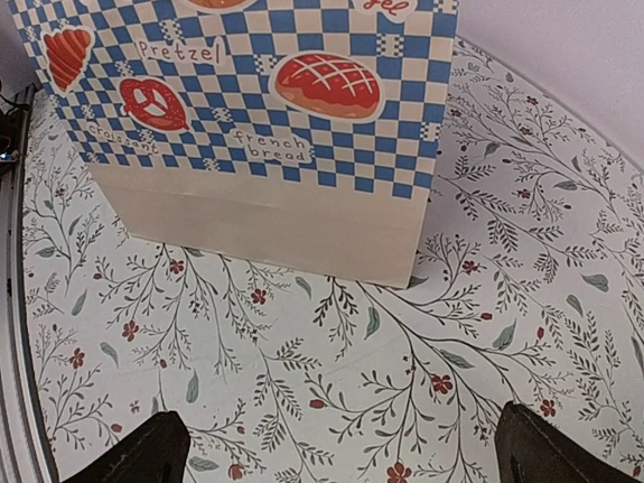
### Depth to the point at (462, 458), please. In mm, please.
Around 230 mm

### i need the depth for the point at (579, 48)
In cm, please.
Around 38.3 cm

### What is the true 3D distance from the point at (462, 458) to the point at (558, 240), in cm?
Around 22.2 cm

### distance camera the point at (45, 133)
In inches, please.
Around 19.5 in

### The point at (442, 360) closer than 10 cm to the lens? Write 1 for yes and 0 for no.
0

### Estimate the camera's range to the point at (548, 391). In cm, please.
Around 24.7 cm

